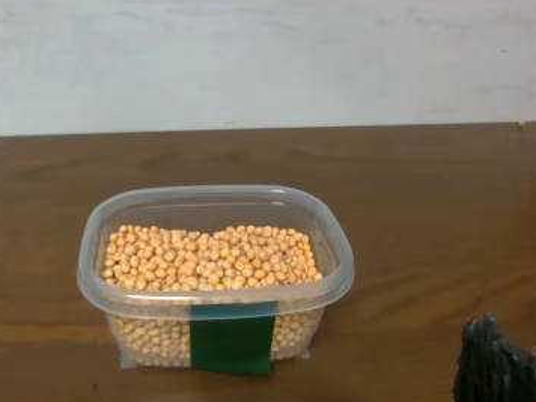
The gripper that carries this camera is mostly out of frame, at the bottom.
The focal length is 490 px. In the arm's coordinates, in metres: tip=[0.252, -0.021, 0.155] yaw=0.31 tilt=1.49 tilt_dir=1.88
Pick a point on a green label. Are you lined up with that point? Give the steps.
Green label: at (229, 339)
Going straight down, the gripper lands: below the picture
Offset right in the picture ≈ 0.013 m
Offset up in the picture ≈ 0.138 m
Picture right, in the arm's axes = (cos(yaw), sin(yaw)) = (cos(0.31), sin(0.31)) = (0.952, 0.305)
Picture up, in the arm's axes = (-sin(yaw), cos(yaw)) = (-0.305, 0.952)
Move = offset right × picture right + offset up × picture up = 0.013 × (0.952, 0.305) + 0.138 × (-0.305, 0.952) = (-0.030, 0.135) m
Target = tip + move = (0.252, -0.021) + (-0.030, 0.135) = (0.222, 0.114) m
Length of the move = √((-0.030)² + 0.135²) = 0.138 m
Lined up (within 0.02 m)? 0.138 ≥ 0.02, so no
